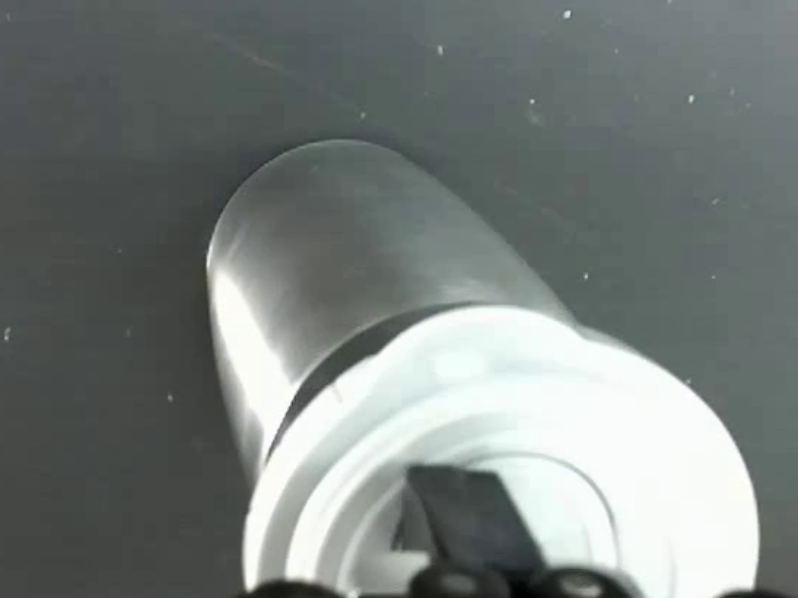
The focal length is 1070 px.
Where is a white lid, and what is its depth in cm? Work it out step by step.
Position in the image: (504, 391)
Edges: (280, 438), (747, 477)
Size in the image = sqrt((747 - 280)**2 + (477 - 438)**2) = 469 px
Physical size ~ 7.6 cm
Depth = focal length * physical size / size in the image = 1070 * 7.6 / 469 = 17.3 cm
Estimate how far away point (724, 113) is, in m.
0.387
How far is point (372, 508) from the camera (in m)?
0.173
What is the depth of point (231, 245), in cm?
34.0
